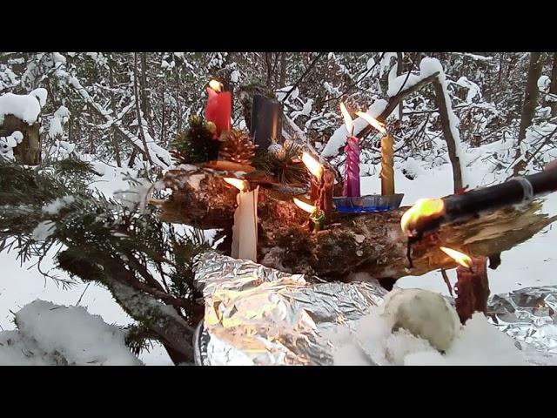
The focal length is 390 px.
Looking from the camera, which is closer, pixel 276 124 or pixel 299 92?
pixel 276 124

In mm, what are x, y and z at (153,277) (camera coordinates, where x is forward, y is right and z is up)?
(705, -226, -124)

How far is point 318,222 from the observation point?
0.68 m

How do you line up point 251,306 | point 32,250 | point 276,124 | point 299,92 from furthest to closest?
point 299,92, point 276,124, point 32,250, point 251,306

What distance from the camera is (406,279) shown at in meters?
1.05

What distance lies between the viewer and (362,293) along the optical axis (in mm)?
569

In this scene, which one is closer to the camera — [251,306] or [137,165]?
[251,306]

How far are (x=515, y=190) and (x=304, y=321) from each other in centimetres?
28

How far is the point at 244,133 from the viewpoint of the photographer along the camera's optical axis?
0.78m

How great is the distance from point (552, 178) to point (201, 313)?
54cm

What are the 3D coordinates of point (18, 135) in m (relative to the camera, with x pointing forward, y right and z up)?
(0.99, -0.66, 0.19)

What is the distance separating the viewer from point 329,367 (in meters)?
0.35

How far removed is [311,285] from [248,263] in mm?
116

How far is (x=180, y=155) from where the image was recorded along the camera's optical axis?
756mm

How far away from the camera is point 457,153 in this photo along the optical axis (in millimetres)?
1202

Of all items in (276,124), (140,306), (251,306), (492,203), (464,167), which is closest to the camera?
(492,203)

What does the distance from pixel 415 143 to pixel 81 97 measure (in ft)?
5.11

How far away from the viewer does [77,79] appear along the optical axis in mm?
1700

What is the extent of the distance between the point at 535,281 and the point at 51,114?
1.90 metres

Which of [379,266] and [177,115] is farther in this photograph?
[177,115]

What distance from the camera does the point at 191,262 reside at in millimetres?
674

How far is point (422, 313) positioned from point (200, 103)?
1.83 m

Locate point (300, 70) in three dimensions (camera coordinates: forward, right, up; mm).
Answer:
(1980, 113, 702)
